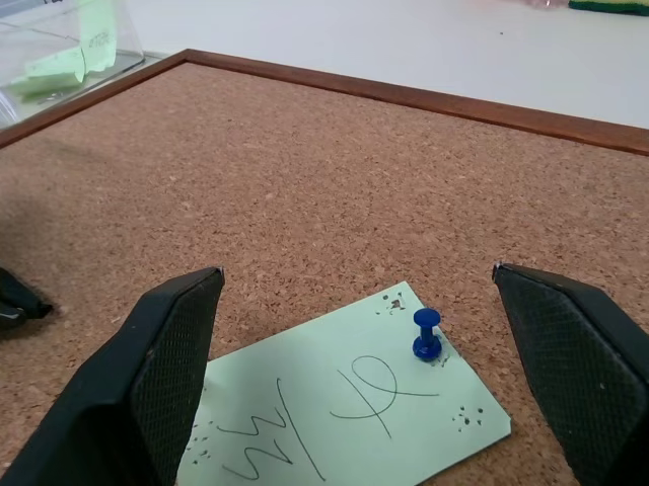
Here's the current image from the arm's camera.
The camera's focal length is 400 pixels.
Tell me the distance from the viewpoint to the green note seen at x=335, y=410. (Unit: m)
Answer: 0.098m.
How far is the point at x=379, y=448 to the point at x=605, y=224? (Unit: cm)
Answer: 10.7cm.
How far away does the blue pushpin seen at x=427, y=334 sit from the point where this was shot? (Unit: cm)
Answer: 10.1cm.
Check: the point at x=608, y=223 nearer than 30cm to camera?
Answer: Yes.
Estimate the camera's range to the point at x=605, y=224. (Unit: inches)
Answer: 5.2in.
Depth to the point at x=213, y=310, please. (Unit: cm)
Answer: 9.6cm.
